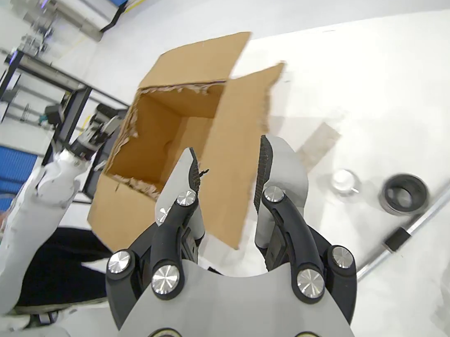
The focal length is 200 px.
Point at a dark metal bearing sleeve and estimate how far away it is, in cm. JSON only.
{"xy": [403, 195], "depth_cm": 25.1}
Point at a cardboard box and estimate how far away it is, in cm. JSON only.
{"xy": [187, 101], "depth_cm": 48.1}
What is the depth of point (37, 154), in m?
3.060
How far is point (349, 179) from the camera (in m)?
0.233
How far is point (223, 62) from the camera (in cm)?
36.4
